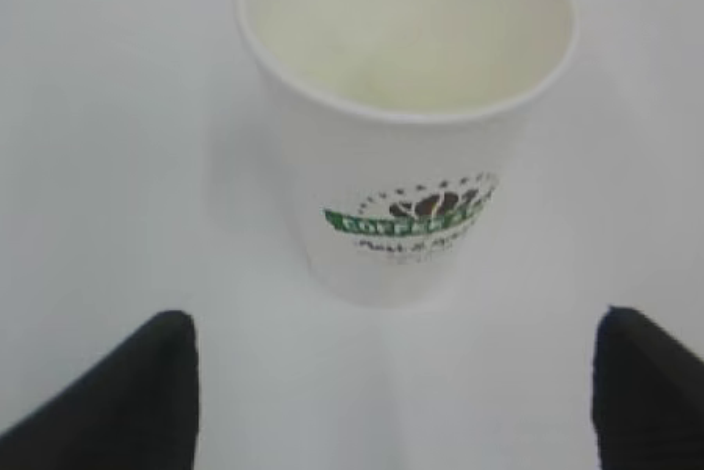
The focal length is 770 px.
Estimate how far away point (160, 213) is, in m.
0.289
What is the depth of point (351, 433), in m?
0.242
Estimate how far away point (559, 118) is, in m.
0.330
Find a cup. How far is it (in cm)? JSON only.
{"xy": [407, 33], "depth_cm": 24.9}
